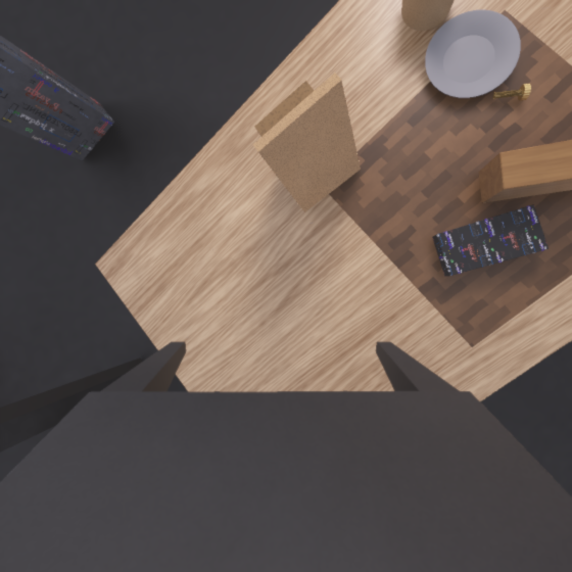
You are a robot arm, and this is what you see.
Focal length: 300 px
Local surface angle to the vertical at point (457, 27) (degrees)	69°
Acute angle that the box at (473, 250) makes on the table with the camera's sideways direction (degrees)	17°
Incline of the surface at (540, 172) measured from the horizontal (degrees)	0°
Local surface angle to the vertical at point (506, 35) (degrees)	69°
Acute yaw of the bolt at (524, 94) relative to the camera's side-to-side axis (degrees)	1°
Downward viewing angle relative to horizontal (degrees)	76°
